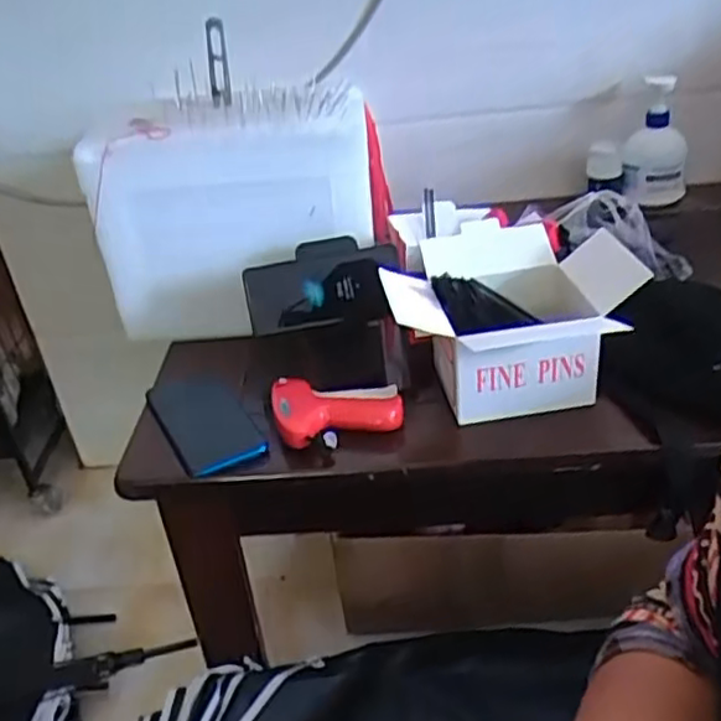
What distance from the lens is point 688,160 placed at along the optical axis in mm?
979

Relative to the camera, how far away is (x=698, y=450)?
2.131 ft

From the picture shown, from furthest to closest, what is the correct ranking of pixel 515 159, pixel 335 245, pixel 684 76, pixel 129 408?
pixel 129 408 > pixel 515 159 > pixel 684 76 > pixel 335 245

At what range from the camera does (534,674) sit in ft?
2.720

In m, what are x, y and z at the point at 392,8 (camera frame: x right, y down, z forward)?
(0.033, -0.364, 0.791)

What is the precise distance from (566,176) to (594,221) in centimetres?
39.8

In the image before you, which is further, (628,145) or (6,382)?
(6,382)

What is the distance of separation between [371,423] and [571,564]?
16.98 inches

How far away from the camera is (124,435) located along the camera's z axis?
57.00 inches

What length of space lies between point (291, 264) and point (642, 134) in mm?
522

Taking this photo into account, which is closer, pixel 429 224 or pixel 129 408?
pixel 429 224

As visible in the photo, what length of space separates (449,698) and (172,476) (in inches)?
14.74

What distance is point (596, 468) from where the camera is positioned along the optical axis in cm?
66.6

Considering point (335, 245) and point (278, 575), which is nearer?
point (335, 245)

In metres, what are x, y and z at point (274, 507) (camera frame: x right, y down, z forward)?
(-0.081, 0.138, 0.722)

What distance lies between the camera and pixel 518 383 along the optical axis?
2.244 feet

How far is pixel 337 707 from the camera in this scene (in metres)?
0.799

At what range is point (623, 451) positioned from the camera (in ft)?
2.155

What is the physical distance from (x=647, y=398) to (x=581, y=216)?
0.236 m

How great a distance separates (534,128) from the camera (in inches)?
45.61

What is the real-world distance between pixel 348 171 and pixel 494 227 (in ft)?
0.568

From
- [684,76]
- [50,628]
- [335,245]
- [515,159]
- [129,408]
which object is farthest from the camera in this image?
[129,408]

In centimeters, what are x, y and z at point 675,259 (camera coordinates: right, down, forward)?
(34.1, -10.9, 83.0)
